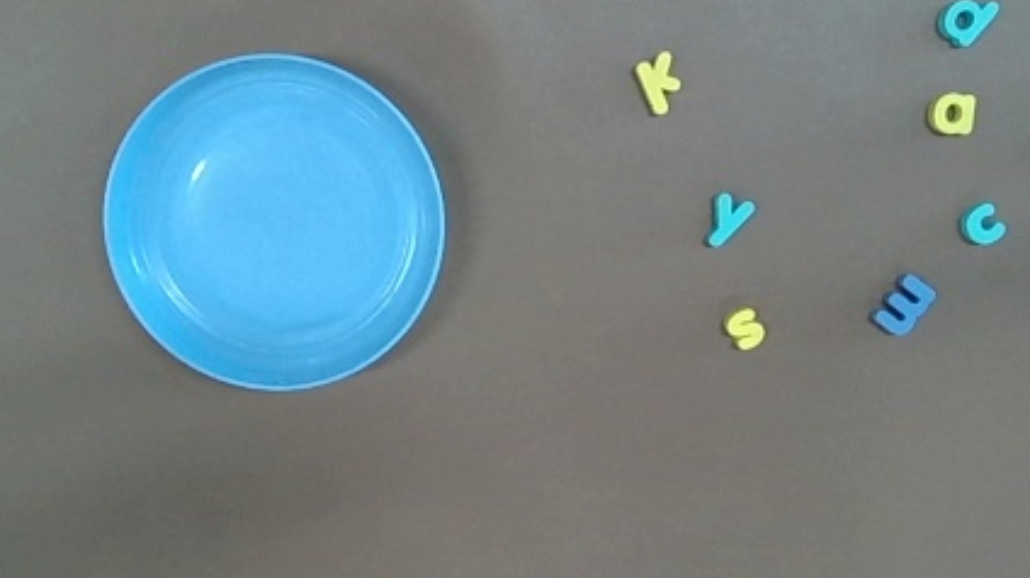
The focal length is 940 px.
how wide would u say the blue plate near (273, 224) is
To fit around the blue plate near (273, 224), the fingers should spread 199 millimetres.
